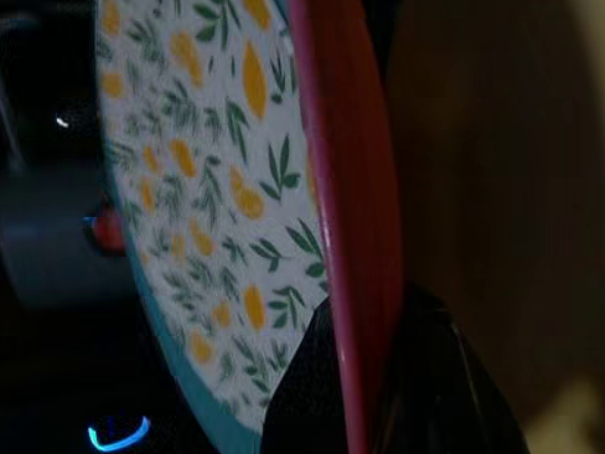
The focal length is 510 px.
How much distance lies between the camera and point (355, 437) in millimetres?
63

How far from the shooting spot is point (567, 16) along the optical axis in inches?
4.99

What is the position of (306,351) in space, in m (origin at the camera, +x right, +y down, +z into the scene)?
(0.001, 0.019, 0.075)

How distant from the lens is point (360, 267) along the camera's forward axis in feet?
0.212

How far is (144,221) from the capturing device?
0.249 meters

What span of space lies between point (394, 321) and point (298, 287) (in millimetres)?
75

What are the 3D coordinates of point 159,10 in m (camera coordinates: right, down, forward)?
(-0.049, -0.074, 0.176)

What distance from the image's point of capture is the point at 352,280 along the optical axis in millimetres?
62

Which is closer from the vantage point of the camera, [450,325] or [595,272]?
[450,325]

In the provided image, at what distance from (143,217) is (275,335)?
11.4 centimetres

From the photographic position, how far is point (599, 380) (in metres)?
0.122

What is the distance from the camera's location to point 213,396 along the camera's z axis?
218mm

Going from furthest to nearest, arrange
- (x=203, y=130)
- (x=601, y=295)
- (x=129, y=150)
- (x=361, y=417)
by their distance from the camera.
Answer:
(x=129, y=150), (x=203, y=130), (x=601, y=295), (x=361, y=417)

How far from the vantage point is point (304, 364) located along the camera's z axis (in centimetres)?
7.3

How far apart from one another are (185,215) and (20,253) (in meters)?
0.228

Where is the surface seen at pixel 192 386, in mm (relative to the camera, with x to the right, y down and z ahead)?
(-50, 73, 233)

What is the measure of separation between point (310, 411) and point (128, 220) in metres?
0.219

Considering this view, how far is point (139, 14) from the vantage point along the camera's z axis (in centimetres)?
19.0

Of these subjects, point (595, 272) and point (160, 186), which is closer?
point (595, 272)

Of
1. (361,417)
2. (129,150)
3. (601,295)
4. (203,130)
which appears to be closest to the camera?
(361,417)

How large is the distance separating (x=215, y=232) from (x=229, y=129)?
0.155ft

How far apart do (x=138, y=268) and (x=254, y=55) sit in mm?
168
